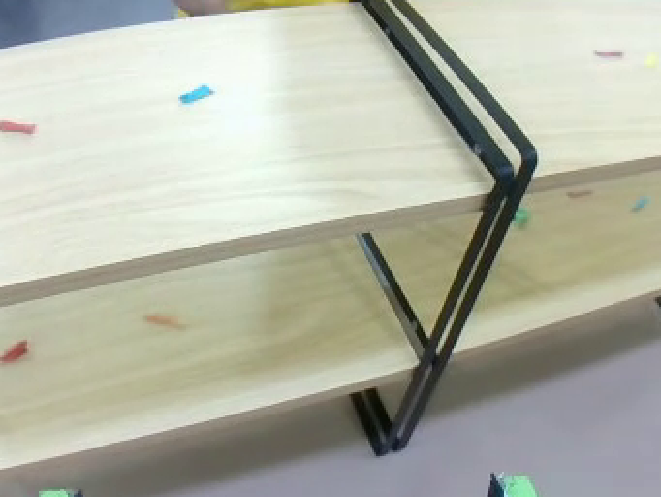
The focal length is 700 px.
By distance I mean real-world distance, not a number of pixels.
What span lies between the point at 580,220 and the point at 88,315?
17.48 inches

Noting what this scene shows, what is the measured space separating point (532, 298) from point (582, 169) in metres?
0.190

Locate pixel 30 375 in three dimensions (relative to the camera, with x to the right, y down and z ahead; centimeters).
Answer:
(-21.2, 8.8, 46.0)

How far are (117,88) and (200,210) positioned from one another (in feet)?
0.372

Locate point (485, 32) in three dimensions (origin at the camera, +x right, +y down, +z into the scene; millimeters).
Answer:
(113, -157, 487)

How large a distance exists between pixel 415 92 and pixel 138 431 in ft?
0.929

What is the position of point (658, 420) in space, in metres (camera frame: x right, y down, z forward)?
(0.359, 0.178, 0.693)

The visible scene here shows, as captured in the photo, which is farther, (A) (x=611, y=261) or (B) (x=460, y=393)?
(B) (x=460, y=393)

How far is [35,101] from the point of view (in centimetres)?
37.8

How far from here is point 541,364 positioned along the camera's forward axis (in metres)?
0.721

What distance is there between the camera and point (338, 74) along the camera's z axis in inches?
16.72

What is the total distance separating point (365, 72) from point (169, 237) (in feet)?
0.584

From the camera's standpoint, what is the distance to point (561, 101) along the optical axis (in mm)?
442

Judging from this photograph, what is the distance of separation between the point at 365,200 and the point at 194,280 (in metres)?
0.222

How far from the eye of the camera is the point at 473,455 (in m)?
0.641

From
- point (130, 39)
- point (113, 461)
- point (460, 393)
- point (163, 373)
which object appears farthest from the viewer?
point (460, 393)

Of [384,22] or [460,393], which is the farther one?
[460,393]

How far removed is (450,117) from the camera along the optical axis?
40.3 cm

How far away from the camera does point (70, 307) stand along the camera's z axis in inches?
19.76

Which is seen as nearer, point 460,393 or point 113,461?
point 113,461

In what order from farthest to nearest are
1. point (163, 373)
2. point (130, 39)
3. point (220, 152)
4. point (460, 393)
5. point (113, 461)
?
point (460, 393)
point (113, 461)
point (163, 373)
point (130, 39)
point (220, 152)

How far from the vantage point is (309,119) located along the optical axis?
1.285 feet

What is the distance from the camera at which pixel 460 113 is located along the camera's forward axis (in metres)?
0.389
